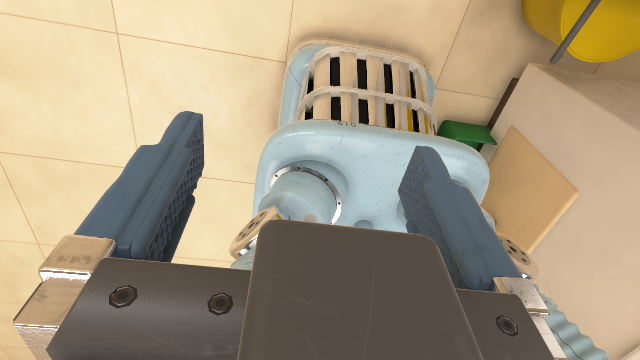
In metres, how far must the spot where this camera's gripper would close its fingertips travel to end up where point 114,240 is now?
0.091

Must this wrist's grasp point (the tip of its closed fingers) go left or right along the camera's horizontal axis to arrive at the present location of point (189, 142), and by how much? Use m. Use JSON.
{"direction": "left", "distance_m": 0.044}

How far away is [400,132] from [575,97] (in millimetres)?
507

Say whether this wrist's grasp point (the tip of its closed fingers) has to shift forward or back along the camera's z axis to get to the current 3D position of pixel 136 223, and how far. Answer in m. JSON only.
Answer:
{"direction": "back", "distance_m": 0.068}

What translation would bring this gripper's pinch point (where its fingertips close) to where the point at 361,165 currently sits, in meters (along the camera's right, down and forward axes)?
(0.089, -0.018, 0.527)

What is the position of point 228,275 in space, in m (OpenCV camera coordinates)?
(-0.019, 0.020, 0.071)

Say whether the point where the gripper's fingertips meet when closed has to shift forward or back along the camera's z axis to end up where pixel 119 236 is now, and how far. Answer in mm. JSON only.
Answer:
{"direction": "back", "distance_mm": 72}

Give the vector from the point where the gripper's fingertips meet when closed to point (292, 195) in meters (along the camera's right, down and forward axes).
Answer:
(-0.044, 0.039, 0.441)

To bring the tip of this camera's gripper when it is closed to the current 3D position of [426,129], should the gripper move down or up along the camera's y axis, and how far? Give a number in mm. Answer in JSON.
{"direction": "up", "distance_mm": 110}

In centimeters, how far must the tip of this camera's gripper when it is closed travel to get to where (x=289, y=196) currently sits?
44.5

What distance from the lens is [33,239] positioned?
1506 mm

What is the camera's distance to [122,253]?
8.5 centimetres

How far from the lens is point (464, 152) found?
0.688 meters

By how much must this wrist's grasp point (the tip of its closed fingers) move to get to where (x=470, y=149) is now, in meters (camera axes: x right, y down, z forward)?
(0.318, -0.052, 0.544)

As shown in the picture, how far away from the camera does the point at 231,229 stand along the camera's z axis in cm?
150.2

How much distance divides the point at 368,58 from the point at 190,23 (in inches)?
21.05

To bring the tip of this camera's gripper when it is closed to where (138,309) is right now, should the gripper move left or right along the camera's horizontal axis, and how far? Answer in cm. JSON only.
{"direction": "left", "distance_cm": 2.8}

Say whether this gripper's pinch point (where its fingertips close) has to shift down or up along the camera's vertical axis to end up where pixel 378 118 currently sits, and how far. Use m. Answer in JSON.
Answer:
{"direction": "up", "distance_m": 0.131}

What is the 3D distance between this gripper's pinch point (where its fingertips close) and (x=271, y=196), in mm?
467

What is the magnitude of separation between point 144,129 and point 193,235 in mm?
541
